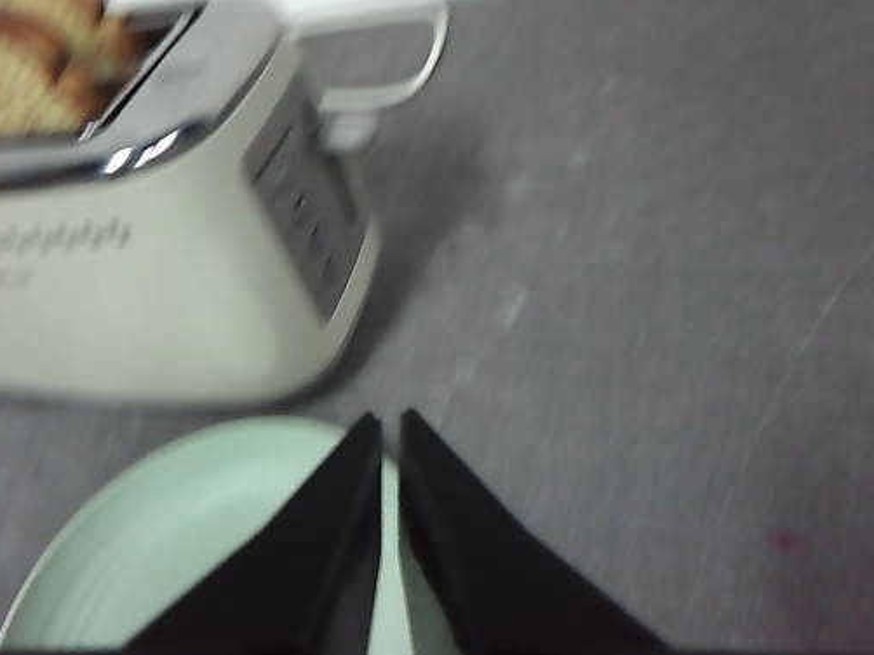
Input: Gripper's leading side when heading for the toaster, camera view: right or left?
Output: left
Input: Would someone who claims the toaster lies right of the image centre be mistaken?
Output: yes
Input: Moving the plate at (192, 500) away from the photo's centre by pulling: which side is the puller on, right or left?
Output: left
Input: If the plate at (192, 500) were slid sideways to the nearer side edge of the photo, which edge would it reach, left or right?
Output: left
